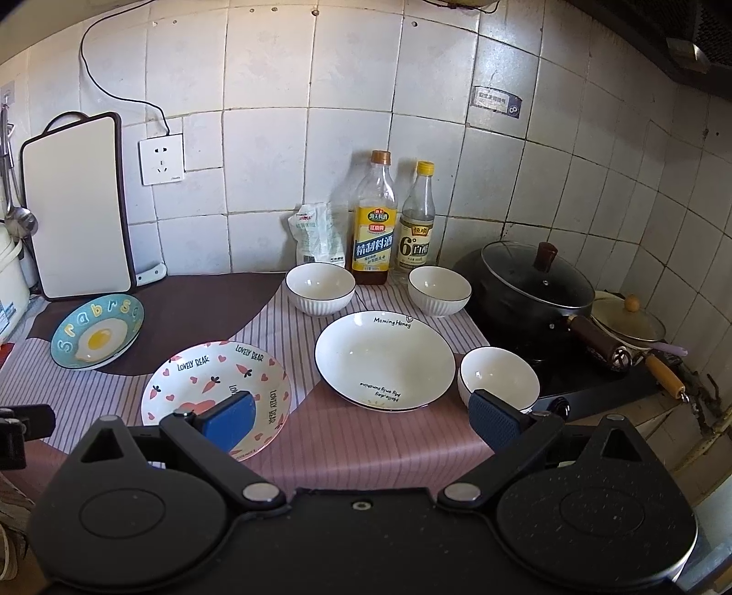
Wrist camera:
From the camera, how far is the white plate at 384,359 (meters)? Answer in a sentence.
The distance from the camera to the white plate at 384,359 is 0.511 meters.
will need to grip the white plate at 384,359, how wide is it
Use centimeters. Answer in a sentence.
The estimated width of the white plate at 384,359 is 20.1 centimeters.
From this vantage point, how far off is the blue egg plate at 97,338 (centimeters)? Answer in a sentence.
Relative to the camera, the blue egg plate at 97,338 sits at a depth of 45.7 centimeters.
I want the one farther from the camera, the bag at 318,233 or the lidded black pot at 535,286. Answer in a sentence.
Out of the bag at 318,233 and the lidded black pot at 535,286, the one further from the camera is the bag.
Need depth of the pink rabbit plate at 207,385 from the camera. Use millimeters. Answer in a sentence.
In camera coordinates, the pink rabbit plate at 207,385 has a depth of 426 millimeters.
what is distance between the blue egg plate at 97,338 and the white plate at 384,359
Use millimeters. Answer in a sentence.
The real-world distance between the blue egg plate at 97,338 and the white plate at 384,359 is approximately 497 millimeters.
